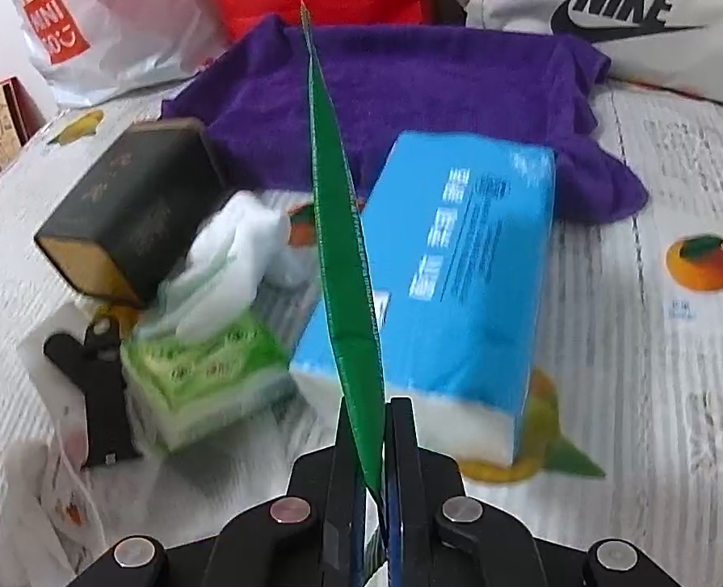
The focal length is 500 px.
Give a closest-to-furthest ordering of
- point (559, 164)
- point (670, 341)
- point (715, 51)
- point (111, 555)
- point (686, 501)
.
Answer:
1. point (111, 555)
2. point (686, 501)
3. point (670, 341)
4. point (559, 164)
5. point (715, 51)

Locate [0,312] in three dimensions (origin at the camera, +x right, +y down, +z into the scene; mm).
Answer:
(-294, 16, 327)

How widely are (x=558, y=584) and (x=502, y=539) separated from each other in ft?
0.041

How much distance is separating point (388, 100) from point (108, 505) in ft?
1.178

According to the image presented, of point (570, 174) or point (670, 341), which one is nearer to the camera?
point (670, 341)

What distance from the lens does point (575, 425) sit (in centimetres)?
20.6

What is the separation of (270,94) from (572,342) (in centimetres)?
35.1

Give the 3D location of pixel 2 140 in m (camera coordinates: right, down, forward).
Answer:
(-0.730, -0.305, 0.779)

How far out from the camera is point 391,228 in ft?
0.725

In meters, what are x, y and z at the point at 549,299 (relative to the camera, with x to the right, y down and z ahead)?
(0.100, 0.004, 0.251)

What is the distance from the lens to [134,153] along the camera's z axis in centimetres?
30.2

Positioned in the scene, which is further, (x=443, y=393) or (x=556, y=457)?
(x=556, y=457)

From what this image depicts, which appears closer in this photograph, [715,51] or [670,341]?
[670,341]

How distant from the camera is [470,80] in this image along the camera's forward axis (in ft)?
1.315

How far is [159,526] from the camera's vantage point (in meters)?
0.206

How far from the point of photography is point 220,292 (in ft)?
0.796

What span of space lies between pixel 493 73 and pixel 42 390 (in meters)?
0.420

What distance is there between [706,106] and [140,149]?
1.531ft

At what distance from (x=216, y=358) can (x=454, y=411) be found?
11.1 centimetres

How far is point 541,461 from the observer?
19.9 centimetres

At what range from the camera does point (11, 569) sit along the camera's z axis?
19.3 centimetres

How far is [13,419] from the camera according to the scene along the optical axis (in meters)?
0.258

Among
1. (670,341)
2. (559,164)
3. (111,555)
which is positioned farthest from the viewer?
(559,164)
